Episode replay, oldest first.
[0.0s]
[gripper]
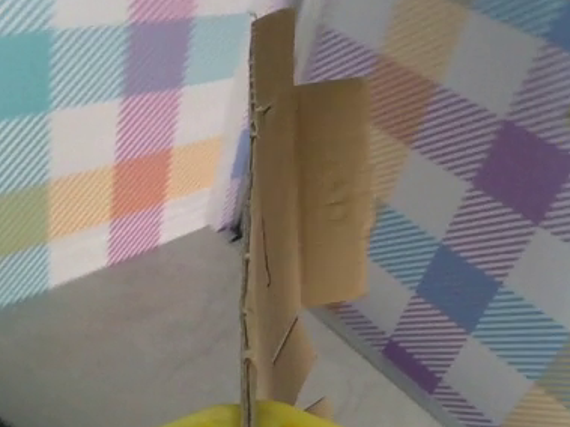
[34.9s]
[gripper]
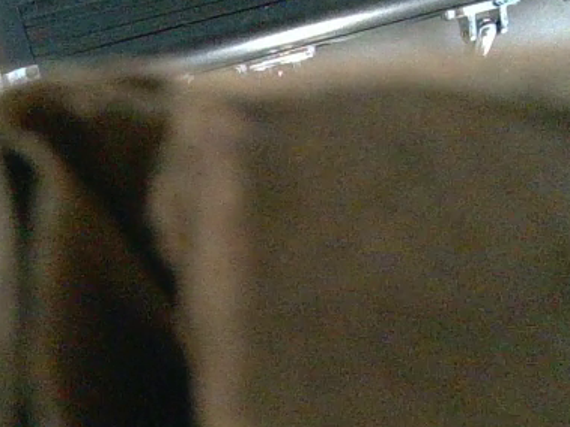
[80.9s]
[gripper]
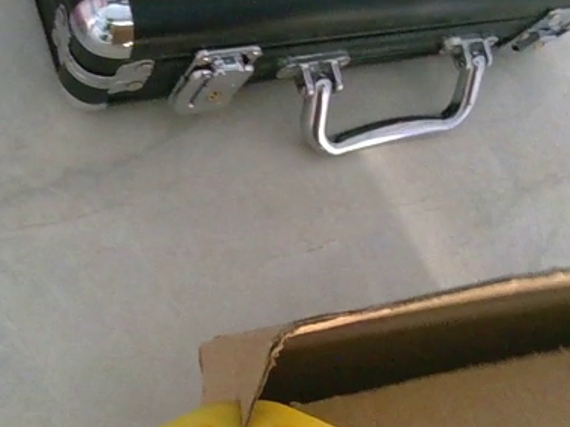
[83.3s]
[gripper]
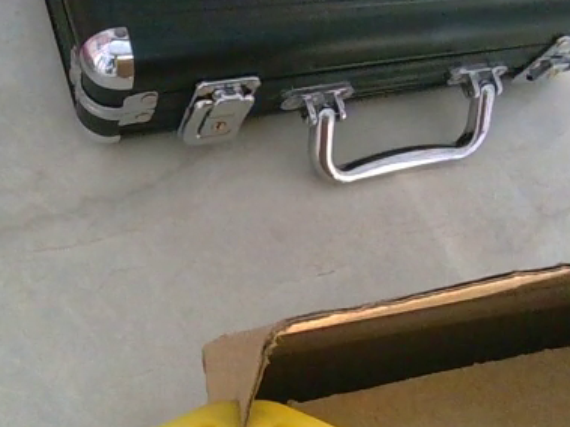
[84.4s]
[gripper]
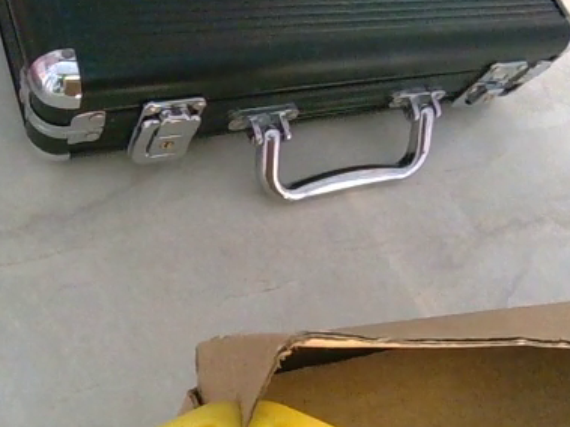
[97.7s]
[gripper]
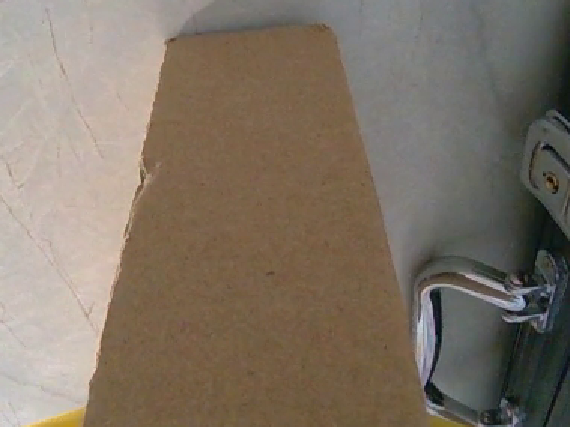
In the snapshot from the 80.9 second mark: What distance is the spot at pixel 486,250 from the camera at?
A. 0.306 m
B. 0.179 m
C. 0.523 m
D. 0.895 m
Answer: A
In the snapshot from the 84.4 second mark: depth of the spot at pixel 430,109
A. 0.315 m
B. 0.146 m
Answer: A
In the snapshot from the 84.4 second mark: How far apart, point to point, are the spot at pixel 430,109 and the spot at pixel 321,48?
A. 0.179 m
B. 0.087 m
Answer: B
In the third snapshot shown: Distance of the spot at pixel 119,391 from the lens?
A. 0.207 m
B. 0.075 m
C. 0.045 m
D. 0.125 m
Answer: A
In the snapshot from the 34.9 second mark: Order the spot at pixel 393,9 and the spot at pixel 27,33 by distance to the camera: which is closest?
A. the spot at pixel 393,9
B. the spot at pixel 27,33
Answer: B
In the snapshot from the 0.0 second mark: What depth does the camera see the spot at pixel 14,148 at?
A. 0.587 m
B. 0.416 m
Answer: A
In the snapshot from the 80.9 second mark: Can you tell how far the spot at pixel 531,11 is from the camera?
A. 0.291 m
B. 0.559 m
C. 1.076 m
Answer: A
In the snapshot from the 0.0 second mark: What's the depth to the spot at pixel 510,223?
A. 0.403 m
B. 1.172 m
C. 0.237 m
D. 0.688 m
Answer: D
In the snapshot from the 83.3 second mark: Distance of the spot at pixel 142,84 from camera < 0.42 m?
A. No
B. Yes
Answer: B
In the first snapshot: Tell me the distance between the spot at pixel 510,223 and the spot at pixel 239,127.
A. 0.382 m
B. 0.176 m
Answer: A
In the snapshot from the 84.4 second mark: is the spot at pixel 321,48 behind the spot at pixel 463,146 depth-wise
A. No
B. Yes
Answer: A
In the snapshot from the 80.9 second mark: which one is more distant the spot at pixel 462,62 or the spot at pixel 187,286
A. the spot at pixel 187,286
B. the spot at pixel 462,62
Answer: B
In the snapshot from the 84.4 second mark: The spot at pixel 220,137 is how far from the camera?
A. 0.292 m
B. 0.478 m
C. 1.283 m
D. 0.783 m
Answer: A
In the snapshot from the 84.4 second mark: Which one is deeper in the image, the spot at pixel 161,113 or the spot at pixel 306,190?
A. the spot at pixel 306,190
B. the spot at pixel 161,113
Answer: A
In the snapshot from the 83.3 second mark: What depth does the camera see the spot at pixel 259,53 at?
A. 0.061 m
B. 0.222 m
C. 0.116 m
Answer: B
